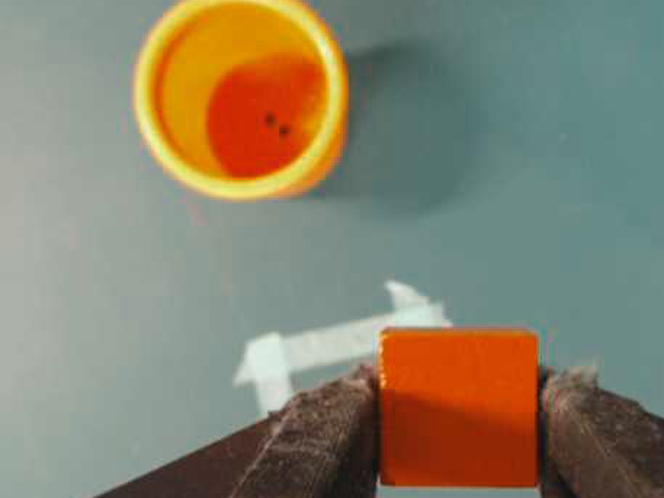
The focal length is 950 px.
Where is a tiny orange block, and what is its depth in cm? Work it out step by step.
Pixel: (458, 388)
Edge pixels: (459, 328), (459, 485)
Apparent size = 485 - 328 = 157 px
True size: about 2.3 cm
Distance = focal length * true size / apparent size = 950 * 2.3 / 157 = 13.9 cm
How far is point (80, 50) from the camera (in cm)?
27.5
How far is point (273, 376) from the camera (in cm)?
28.0
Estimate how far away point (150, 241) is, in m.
0.280
